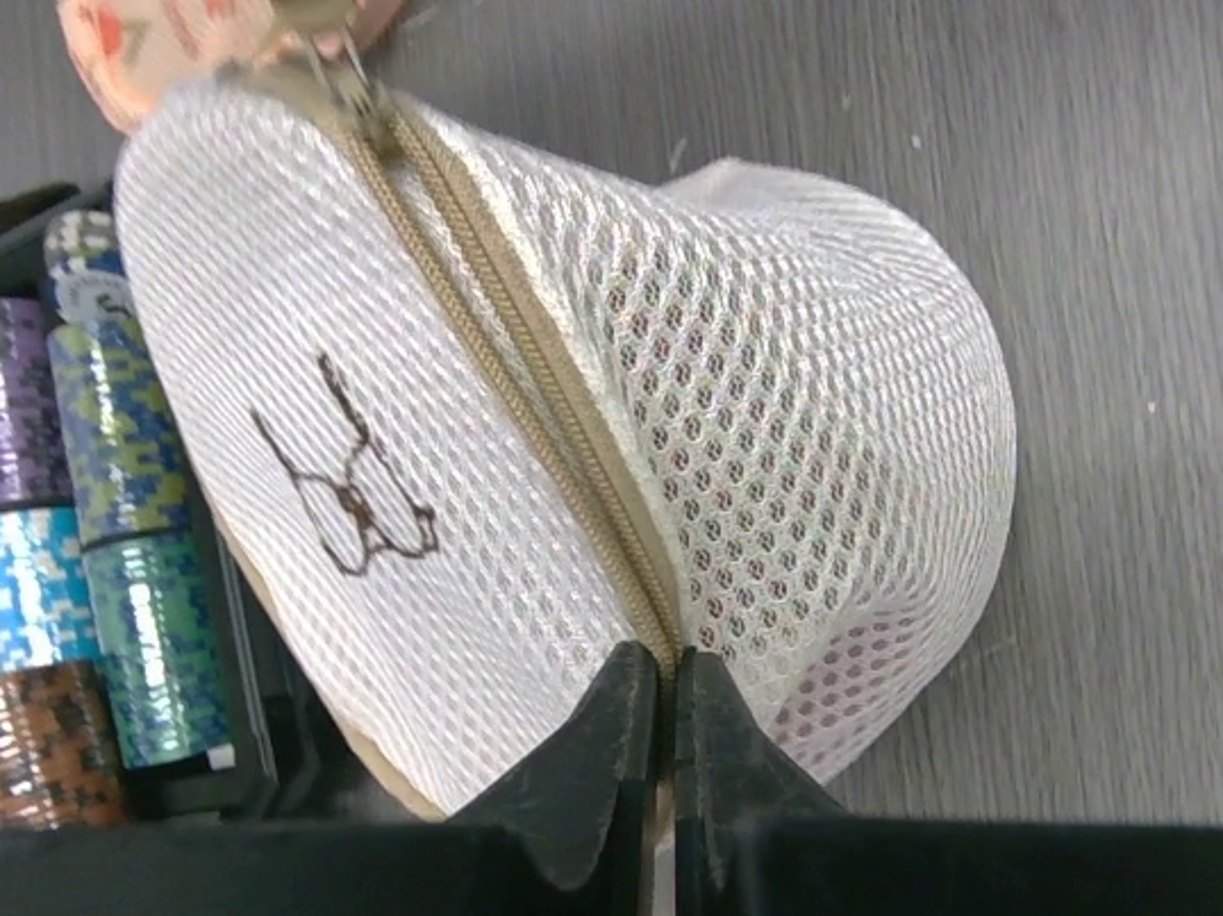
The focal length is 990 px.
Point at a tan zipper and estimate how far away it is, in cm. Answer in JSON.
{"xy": [376, 135], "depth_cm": 12.6}
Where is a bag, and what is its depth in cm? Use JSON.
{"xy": [596, 410], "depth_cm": 13.0}
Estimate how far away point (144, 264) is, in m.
0.185
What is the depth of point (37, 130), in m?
0.414
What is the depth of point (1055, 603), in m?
0.248
